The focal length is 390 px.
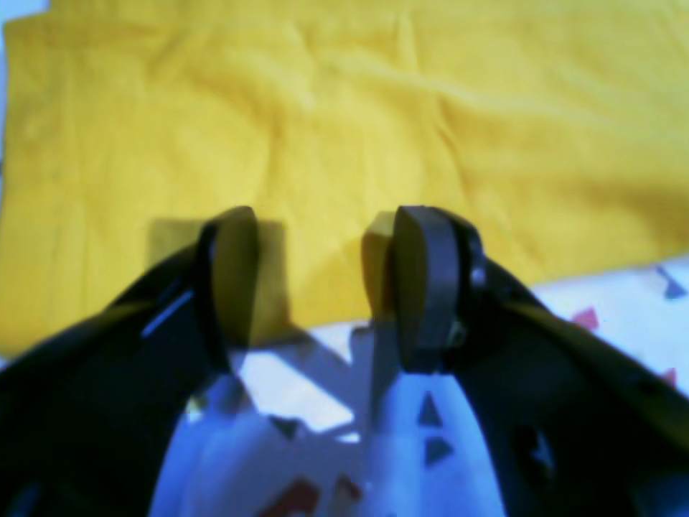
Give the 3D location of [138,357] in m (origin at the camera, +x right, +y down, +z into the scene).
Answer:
(-0.037, 0.018, 0.069)

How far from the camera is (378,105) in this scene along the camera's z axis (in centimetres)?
13.8

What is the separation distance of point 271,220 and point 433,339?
0.069 m

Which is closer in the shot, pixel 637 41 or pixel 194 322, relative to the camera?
pixel 194 322

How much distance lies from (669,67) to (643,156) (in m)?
0.040

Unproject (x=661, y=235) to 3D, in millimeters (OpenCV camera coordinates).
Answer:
(101, -7, 126)

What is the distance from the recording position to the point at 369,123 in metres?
0.138

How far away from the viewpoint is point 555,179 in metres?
0.130

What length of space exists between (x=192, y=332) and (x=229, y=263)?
0.019 m

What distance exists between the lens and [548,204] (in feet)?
0.423

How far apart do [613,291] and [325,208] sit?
0.312 feet

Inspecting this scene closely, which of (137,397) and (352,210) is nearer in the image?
(137,397)

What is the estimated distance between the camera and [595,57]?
0.463ft

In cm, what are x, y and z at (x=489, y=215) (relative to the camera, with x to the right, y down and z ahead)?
(4.8, -1.4, 13.0)

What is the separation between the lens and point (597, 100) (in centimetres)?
13.9

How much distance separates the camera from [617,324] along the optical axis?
0.120 meters

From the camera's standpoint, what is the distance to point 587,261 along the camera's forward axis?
12.5 centimetres

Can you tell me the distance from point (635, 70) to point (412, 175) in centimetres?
8.9

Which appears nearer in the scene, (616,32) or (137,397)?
(137,397)

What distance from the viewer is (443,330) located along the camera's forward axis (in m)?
0.087

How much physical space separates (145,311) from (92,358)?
0.048 ft
